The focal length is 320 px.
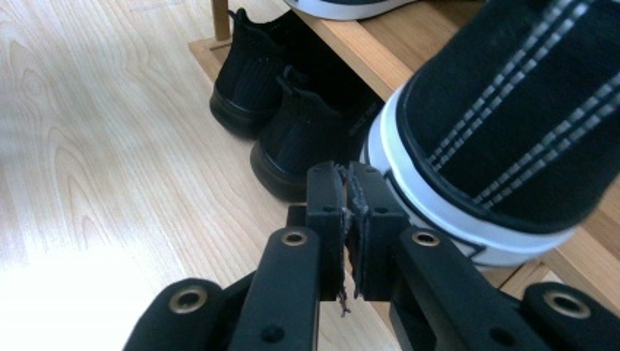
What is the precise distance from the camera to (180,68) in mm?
403

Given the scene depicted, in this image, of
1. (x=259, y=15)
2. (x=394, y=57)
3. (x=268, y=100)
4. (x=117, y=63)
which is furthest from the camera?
(x=259, y=15)

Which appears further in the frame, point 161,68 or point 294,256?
point 161,68

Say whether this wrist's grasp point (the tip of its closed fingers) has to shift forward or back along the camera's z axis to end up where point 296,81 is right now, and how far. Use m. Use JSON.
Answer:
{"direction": "forward", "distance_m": 0.140}

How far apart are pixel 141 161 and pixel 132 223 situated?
6.8 cm

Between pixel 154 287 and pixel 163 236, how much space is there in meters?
0.045

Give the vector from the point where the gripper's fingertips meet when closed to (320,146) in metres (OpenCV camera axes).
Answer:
(0.001, -0.030, 0.152)

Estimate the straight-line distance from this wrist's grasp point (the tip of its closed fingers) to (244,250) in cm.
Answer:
20.3

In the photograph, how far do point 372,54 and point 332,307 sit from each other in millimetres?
212

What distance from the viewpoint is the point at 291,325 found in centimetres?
5.0

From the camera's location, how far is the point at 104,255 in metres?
0.272

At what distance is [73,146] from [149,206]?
0.355 feet

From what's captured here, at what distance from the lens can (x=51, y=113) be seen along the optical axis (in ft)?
1.107

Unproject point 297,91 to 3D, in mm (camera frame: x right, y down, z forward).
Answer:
(-8, -59, 225)

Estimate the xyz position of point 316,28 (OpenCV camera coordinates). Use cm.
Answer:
(0.4, -8.4, 18.1)

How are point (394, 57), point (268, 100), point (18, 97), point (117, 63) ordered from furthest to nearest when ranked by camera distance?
point (117, 63) > point (18, 97) > point (268, 100) > point (394, 57)

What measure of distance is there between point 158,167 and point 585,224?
0.332m

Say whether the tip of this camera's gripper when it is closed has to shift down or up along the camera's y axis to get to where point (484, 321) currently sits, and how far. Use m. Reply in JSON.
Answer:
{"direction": "down", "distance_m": 0.016}

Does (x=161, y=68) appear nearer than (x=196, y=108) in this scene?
No

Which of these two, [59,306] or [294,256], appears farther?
[59,306]

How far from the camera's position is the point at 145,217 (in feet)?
0.966

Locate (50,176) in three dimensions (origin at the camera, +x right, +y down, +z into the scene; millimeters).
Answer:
(-247, 1, 301)

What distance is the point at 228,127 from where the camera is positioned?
1.089 feet

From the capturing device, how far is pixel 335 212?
81 mm

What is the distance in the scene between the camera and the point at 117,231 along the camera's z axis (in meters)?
0.284

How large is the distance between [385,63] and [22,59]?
1.425 feet

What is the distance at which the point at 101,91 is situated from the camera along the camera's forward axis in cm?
36.3
